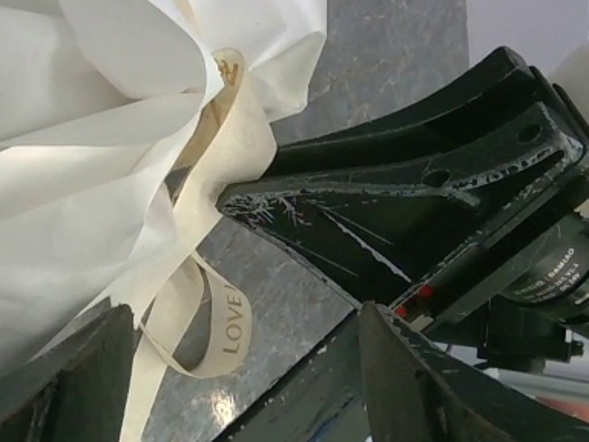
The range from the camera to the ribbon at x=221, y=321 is 34.3 centimetres.
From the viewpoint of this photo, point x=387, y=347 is 11.9 centimetres away.
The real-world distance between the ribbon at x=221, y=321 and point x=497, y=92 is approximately 19.4 centimetres.
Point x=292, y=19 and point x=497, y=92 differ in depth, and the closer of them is point x=497, y=92.
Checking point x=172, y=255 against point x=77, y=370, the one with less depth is point x=77, y=370.
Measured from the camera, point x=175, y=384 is 31.9 centimetres away.
